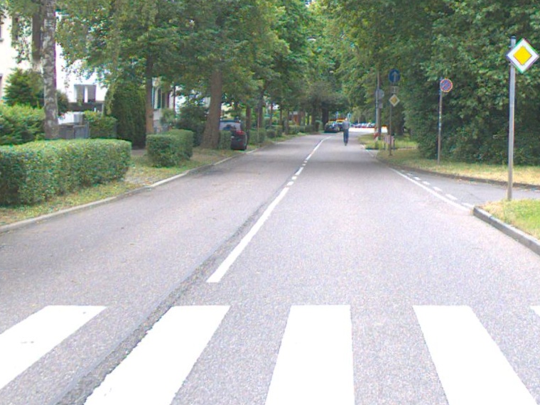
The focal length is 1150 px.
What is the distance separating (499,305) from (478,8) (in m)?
29.1

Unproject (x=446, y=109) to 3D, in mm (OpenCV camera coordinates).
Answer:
(6702, -3382, 43293)

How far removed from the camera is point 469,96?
128 ft

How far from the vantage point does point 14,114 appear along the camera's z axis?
37.8m

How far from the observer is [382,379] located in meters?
7.06

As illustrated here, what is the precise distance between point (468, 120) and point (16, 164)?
26294 millimetres

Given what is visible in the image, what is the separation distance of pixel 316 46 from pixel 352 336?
71.2m

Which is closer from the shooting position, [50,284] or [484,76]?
[50,284]

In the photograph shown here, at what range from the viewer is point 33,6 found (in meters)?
28.3

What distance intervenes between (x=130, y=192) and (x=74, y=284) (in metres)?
14.1

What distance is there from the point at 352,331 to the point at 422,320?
0.75 m

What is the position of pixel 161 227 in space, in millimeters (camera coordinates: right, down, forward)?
(-1558, 339, 17102)

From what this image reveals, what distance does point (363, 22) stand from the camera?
52888 mm

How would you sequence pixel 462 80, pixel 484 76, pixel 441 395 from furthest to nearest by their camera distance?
pixel 462 80
pixel 484 76
pixel 441 395

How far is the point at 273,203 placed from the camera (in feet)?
71.7

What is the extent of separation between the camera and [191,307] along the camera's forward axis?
9.72 metres

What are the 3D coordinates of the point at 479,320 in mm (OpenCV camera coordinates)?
(1662, 893, 9054)

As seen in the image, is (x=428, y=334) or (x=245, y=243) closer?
(x=428, y=334)

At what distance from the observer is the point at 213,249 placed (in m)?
14.3

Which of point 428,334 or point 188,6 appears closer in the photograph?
point 428,334

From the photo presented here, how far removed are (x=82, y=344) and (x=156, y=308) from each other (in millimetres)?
1587

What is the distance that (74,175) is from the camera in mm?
23453

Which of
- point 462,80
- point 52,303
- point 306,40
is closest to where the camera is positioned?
point 52,303
